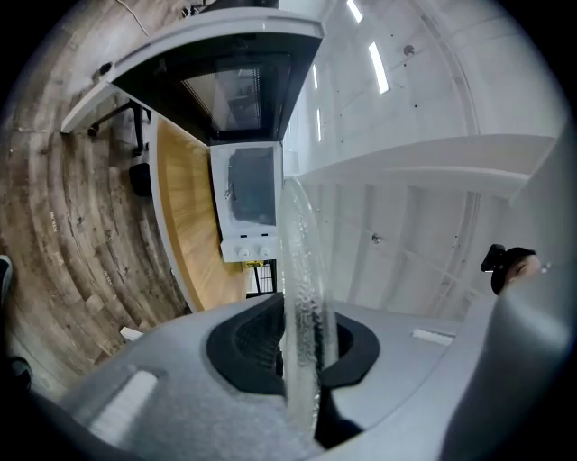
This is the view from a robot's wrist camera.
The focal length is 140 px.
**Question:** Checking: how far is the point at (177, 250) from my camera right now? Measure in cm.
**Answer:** 25.2

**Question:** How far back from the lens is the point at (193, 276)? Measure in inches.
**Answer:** 11.4

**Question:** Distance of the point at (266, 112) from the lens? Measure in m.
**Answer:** 0.232

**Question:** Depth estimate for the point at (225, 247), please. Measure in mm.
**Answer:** 473

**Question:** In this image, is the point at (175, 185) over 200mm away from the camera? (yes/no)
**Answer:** yes

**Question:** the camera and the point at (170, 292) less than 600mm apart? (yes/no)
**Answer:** no

